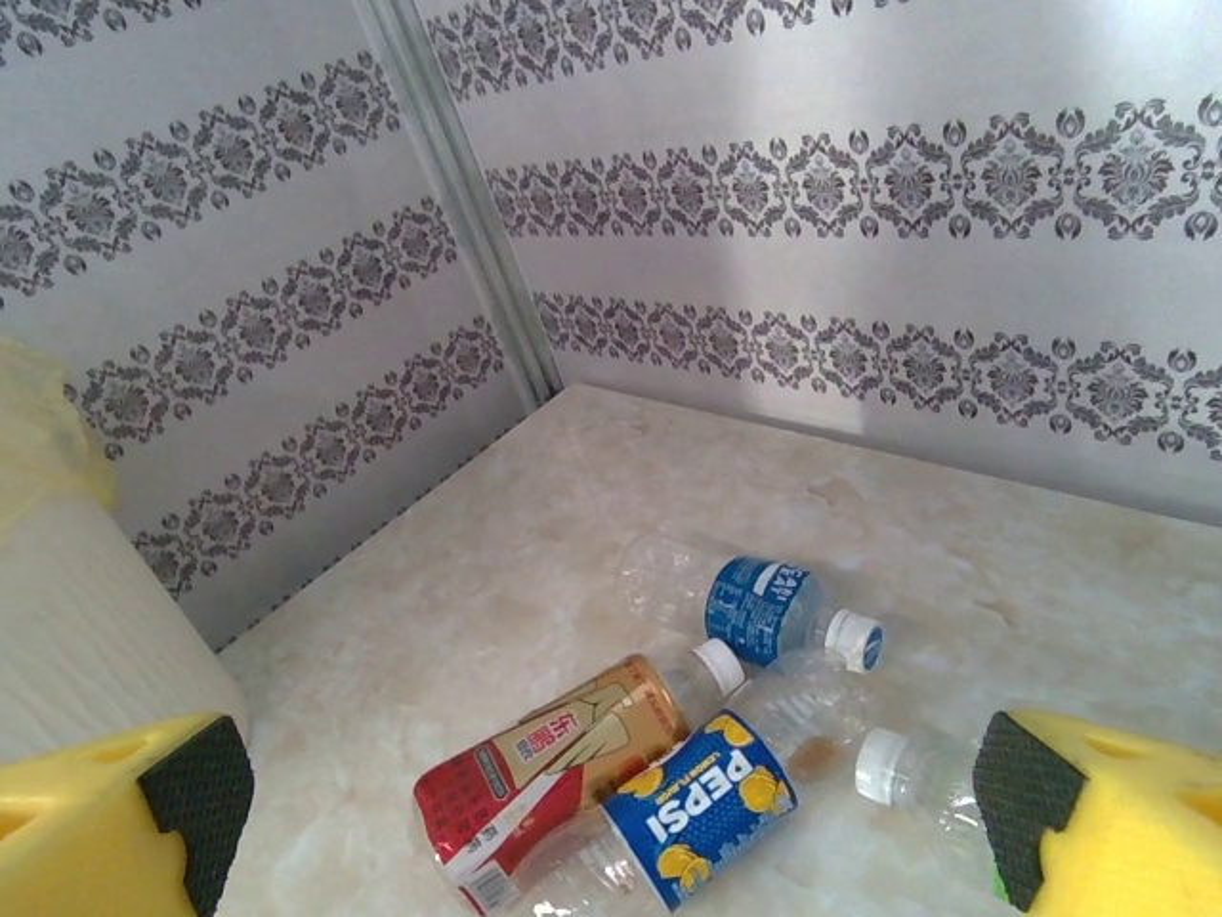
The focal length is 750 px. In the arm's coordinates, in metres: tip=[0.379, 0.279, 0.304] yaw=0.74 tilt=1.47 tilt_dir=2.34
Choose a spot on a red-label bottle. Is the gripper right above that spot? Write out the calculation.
Red-label bottle: pixel (554, 755)
Spot straight below the gripper: below the image
Gap right in the image ~ -0.097 m
Gap up in the image ~ 0.180 m
Image right, in the arm's axes = (cos(yaw), sin(yaw)) = (cos(0.74), sin(0.74)) = (0.738, 0.674)
Image up, in the arm's axes = (-sin(yaw), cos(yaw)) = (-0.674, 0.738)
Move = gap right * image right + gap up * image up = -0.097 * (0.738, 0.674) + 0.180 * (-0.674, 0.738) = (-0.193, 0.067) m
Goal = tip + move = (0.379, 0.279) + (-0.193, 0.067) = (0.186, 0.346) m
Distance to move = sqrt((-0.193)**2 + 0.067**2) = 0.204 m
Lined up (within 0.02 m)? 0.204 >= 0.02, so no
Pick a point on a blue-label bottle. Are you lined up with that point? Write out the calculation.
Blue-label bottle: pixel (774, 608)
Spot straight below the gripper: below the image
Gap right in the image ~ 0.025 m
Gap up in the image ~ 0.250 m
Image right, in the arm's axes = (cos(yaw), sin(yaw)) = (cos(0.74), sin(0.74)) = (0.738, 0.674)
Image up, in the arm's axes = (-sin(yaw), cos(yaw)) = (-0.674, 0.738)
Move = gap right * image right + gap up * image up = 0.025 * (0.738, 0.674) + 0.250 * (-0.674, 0.738) = (-0.150, 0.201) m
Goal = tip + move = (0.379, 0.279) + (-0.150, 0.201) = (0.229, 0.480) m
Distance to move = sqrt((-0.150)**2 + 0.201**2) = 0.251 m
Lined up (within 0.02 m)? 0.251 >= 0.02, so no
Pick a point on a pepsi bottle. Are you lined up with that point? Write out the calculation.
Pepsi bottle: pixel (697, 812)
Spot straight below the gripper: below the image
Gap right in the image ~ -0.030 m
Gap up in the image ~ 0.142 m
Image right, in the arm's axes = (cos(yaw), sin(yaw)) = (cos(0.74), sin(0.74)) = (0.738, 0.674)
Image up, in the arm's axes = (-sin(yaw), cos(yaw)) = (-0.674, 0.738)
Move = gap right * image right + gap up * image up = -0.030 * (0.738, 0.674) + 0.142 * (-0.674, 0.738) = (-0.118, 0.085) m
Goal = tip + move = (0.379, 0.279) + (-0.118, 0.085) = (0.261, 0.364) m
Distance to move = sqrt((-0.118)**2 + 0.085**2) = 0.145 m
Lined up (within 0.02 m)? 0.145 >= 0.02, so no
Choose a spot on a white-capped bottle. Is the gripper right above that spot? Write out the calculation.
White-capped bottle: pixel (917, 774)
Spot straight below the gripper: below the image
Gap right in the image ~ 0.067 m
Gap up in the image ~ 0.152 m
Image right, in the arm's axes = (cos(yaw), sin(yaw)) = (cos(0.74), sin(0.74)) = (0.738, 0.674)
Image up, in the arm's axes = (-sin(yaw), cos(yaw)) = (-0.674, 0.738)
Move = gap right * image right + gap up * image up = 0.067 * (0.738, 0.674) + 0.152 * (-0.674, 0.738) = (-0.053, 0.157) m
Goal = tip + move = (0.379, 0.279) + (-0.053, 0.157) = (0.326, 0.436) m
Distance to move = sqrt((-0.053)**2 + 0.157**2) = 0.166 m
Lined up (within 0.02 m)? 0.166 >= 0.02, so no
